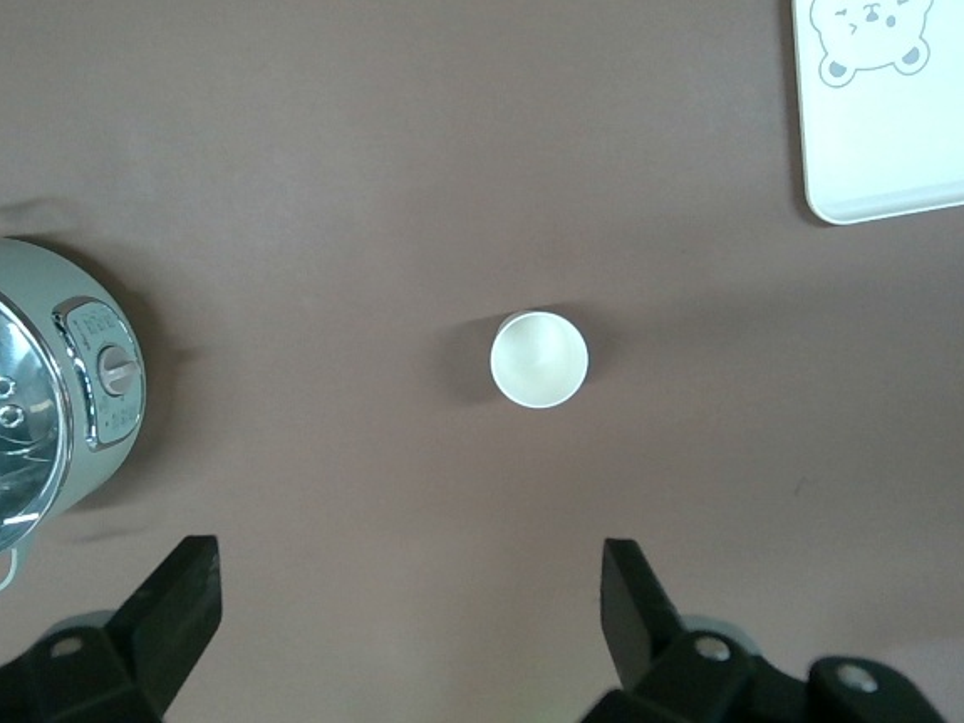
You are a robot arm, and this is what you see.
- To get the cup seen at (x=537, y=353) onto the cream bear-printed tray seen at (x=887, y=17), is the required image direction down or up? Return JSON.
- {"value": "up"}
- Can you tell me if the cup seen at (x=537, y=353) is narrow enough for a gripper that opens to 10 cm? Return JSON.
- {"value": true}
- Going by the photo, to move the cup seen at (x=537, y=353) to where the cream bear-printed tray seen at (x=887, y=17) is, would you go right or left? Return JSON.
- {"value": "right"}
